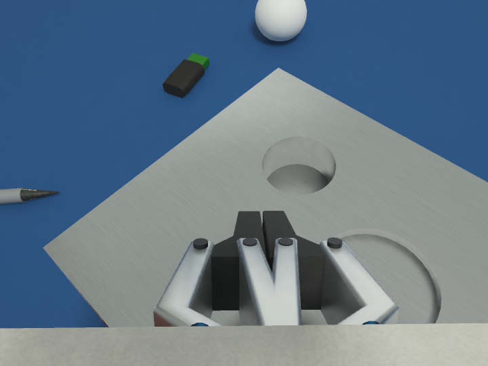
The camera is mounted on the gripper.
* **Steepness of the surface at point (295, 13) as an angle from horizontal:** 64 deg
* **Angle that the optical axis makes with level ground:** 54 deg
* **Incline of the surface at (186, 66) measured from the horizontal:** 0 deg
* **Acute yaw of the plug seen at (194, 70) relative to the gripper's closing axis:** 61 deg
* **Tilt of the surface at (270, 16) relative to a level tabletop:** 65 deg
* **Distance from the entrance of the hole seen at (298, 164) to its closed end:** 2.3 centimetres
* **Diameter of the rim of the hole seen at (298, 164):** 3.7 centimetres
